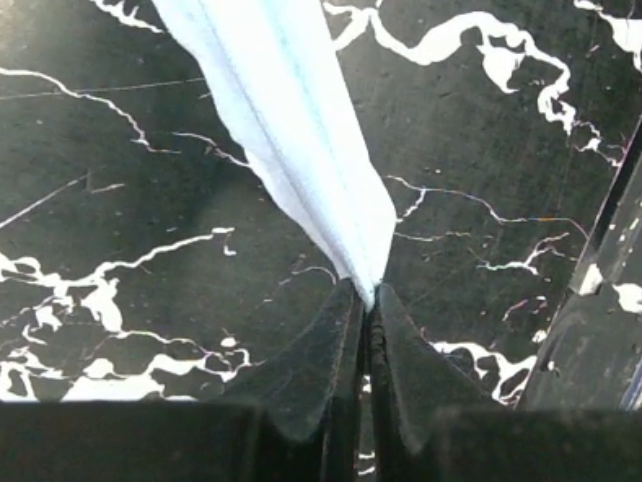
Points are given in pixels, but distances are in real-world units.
Any idea how far the spot at pixel [437, 228] is from the spot at pixel [259, 442]?
Around 0.213 m.
Any idea how far the spot at pixel [623, 460] is from the spot at pixel [580, 245]?
Around 0.265 m.
Any idea how far the spot at pixel [240, 293] is from the spot at pixel [488, 222]?
Around 0.102 m.
how far away is the spot at pixel [240, 293] from the camera in this shot
Around 0.229 m.
